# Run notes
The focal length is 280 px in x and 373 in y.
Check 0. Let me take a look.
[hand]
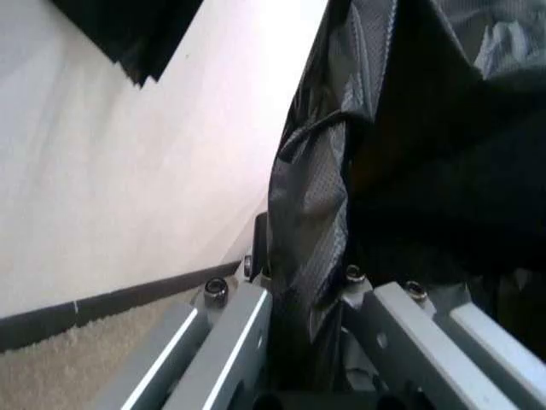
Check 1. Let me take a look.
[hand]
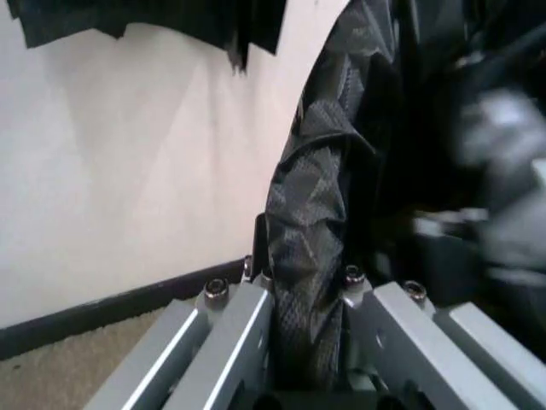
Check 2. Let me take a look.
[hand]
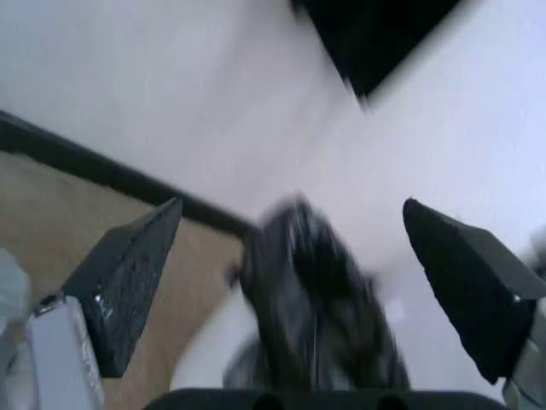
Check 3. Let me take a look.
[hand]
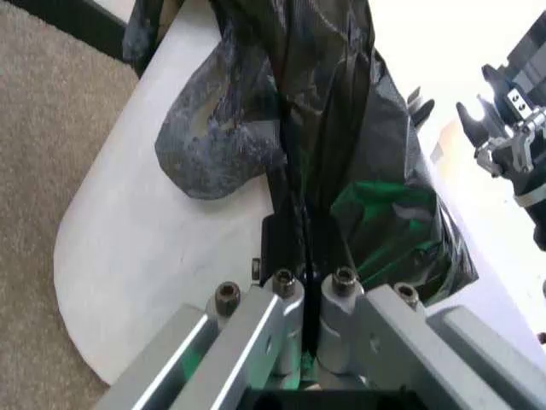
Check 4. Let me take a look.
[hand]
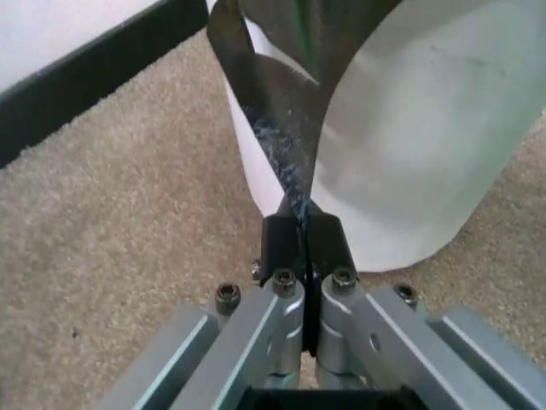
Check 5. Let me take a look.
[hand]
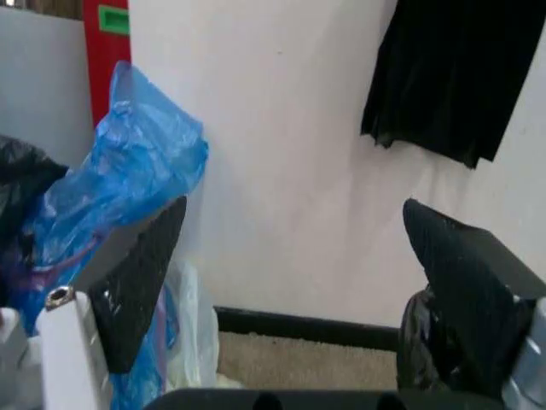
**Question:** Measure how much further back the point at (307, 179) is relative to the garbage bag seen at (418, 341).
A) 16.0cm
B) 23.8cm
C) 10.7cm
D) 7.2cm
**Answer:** B

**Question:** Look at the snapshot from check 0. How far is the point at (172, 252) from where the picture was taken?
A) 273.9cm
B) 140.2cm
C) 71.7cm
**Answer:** C

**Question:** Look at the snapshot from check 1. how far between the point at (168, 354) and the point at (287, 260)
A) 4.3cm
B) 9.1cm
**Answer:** A

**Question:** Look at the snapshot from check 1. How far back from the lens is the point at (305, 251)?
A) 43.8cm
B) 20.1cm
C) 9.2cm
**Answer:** C

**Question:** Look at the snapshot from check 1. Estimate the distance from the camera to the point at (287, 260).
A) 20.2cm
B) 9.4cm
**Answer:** B

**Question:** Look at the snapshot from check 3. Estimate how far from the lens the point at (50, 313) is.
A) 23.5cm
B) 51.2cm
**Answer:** A

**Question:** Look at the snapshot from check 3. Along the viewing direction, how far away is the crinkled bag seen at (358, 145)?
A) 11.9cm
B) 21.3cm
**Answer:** A

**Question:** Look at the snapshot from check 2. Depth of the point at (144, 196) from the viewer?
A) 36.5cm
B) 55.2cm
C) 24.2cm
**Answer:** B

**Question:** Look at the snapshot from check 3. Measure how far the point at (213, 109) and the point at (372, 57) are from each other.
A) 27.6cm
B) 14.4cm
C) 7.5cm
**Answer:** C

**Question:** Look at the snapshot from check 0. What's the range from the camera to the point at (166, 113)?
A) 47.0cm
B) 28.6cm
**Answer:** A

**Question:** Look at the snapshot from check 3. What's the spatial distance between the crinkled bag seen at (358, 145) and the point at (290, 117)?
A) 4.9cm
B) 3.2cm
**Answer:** B

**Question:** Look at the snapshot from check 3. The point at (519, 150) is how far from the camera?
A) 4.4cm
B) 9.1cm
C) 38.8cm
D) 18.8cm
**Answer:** C

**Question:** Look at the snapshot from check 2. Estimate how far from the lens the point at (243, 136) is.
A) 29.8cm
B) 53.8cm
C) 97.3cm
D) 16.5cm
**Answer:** B

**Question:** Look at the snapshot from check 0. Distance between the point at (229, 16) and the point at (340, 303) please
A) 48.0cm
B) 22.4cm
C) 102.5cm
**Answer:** A

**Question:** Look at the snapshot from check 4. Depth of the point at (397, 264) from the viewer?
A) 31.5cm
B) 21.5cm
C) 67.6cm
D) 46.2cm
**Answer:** B

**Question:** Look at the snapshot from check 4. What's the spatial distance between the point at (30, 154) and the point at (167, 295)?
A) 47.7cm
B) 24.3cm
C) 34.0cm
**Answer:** B

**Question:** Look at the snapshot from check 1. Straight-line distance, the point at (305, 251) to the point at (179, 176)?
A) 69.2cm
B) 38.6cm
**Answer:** B

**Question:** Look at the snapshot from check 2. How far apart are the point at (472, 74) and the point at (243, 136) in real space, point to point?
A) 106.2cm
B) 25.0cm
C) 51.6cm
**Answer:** C

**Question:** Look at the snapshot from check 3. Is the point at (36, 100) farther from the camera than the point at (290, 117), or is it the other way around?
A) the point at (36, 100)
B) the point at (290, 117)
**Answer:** A

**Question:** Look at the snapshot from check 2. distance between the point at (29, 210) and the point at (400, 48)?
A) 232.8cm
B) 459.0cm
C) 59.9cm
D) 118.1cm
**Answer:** C

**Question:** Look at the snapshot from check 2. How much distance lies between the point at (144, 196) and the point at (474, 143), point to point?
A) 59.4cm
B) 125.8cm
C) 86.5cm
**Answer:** C

